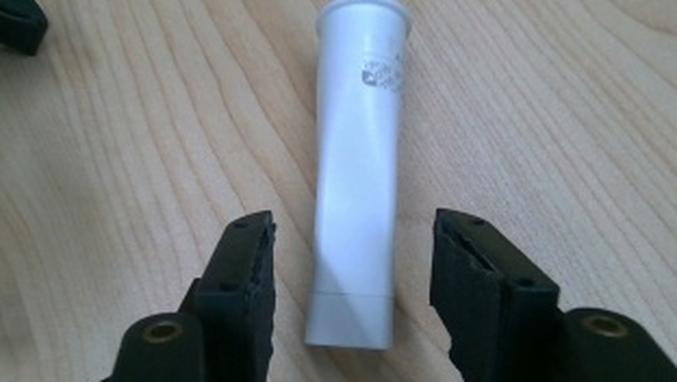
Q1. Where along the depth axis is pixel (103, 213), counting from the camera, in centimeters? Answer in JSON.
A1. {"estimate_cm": 13.4}

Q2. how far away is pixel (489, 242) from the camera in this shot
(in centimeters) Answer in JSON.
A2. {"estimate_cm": 8.4}

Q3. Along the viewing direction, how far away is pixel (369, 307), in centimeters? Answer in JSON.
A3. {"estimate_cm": 10.6}

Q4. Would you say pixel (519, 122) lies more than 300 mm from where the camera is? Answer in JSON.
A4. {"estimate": false}

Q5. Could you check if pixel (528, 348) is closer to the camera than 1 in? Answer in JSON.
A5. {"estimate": false}

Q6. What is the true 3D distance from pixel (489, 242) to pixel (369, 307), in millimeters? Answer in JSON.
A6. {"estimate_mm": 34}

